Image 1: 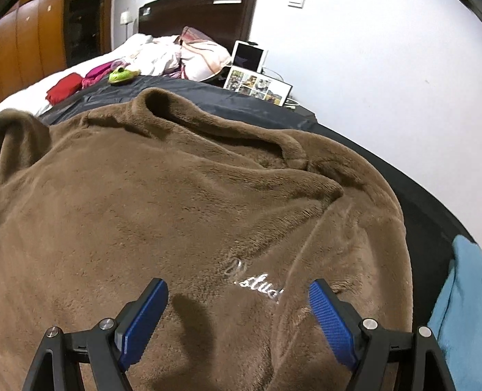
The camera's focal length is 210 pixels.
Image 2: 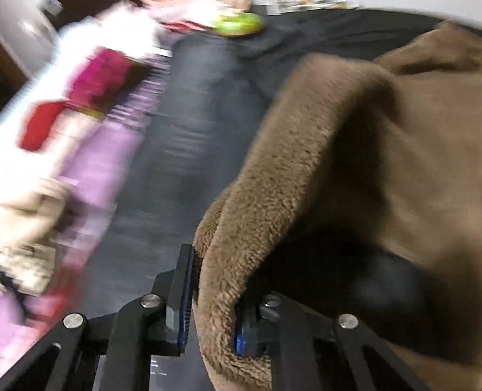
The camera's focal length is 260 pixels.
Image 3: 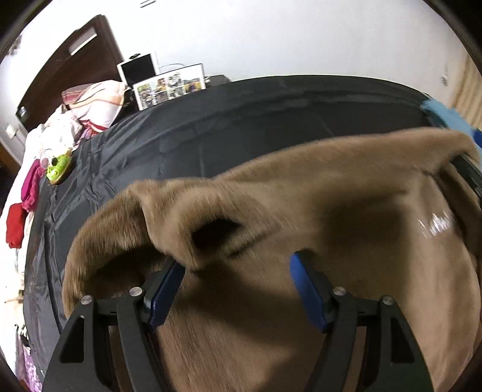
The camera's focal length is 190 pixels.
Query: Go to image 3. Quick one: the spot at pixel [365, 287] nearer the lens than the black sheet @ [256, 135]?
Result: Yes
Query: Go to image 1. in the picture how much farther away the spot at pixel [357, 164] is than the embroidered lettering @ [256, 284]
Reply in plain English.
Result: Relative to the embroidered lettering @ [256, 284], the spot at pixel [357, 164] is further back by 5.9 cm.
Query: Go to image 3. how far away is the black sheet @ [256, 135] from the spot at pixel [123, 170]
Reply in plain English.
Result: The distance separating the spot at pixel [123, 170] and the black sheet @ [256, 135] is roughly 17.9 cm.
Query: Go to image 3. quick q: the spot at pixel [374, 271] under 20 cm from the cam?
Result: Yes
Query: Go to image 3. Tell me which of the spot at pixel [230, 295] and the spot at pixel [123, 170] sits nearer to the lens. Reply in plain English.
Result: Between the spot at pixel [230, 295] and the spot at pixel [123, 170], the one that comes first in depth is the spot at pixel [230, 295].
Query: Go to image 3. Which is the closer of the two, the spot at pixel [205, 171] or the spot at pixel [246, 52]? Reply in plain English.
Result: From the camera's viewpoint, the closer of the spot at pixel [205, 171] and the spot at pixel [246, 52] is the spot at pixel [205, 171].
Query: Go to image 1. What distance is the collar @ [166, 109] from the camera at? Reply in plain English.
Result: The z-distance from the camera to the collar @ [166, 109] is 23.3 cm.
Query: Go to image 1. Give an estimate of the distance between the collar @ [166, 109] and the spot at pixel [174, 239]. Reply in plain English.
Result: Measured point to point, the collar @ [166, 109] and the spot at pixel [174, 239] are 16.8 cm apart.
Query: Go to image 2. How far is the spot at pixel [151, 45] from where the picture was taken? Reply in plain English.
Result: Measured from the camera, the spot at pixel [151, 45] is 97.7 cm away.
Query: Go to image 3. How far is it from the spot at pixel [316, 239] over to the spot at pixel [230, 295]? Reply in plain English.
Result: The 3D distance between the spot at pixel [316, 239] and the spot at pixel [230, 295] comes to 7.2 cm.
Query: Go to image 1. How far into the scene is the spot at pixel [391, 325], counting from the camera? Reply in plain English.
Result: The distance between the lens and the spot at pixel [391, 325] is 9.4 cm.
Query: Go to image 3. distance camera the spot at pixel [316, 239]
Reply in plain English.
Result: Looking through the camera, the spot at pixel [316, 239] is about 12.2 cm away.
